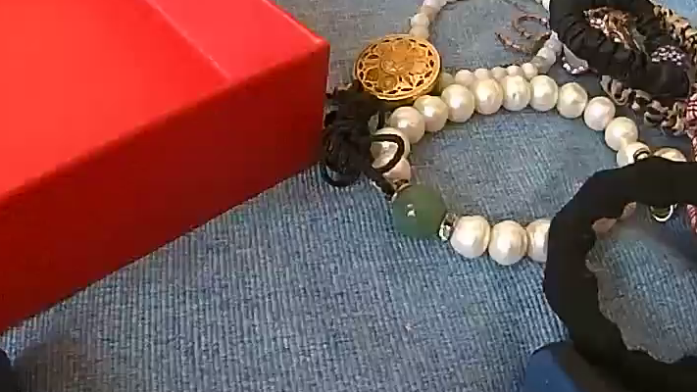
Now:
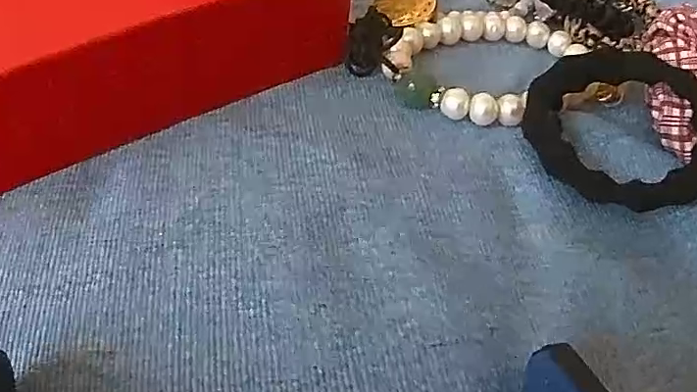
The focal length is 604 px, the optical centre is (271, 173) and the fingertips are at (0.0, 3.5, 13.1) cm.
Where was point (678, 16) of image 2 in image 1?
out of view
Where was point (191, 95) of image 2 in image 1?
[139, 229]
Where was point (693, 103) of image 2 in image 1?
out of view
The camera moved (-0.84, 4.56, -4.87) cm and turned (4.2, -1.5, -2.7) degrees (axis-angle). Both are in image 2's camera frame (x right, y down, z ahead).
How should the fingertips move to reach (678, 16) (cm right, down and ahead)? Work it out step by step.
Same point in image 1: out of view, so can't triangulate
Depth by eye ~ 16.7 cm
Right of the camera ~ 13.9 cm
Down from the camera ~ -5.4 cm
Offset = (right, down, depth) - fingertips = (13.9, -5.4, 16.7) - (0.0, 3.5, 13.1) = (13.9, -8.9, 3.6) cm
Is that point where the fingertips would close? no
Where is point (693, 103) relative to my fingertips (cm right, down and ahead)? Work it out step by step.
Same point in image 1: out of view, so can't triangulate
Depth by eye ~ 13.8 cm
Right of the camera ~ 11.8 cm
Down from the camera ~ -2.0 cm
Offset = (right, down, depth) - fingertips = (11.8, -2.0, 13.8) - (0.0, 3.5, 13.1) = (11.8, -5.5, 0.7) cm
Is that point where the fingertips would close? no
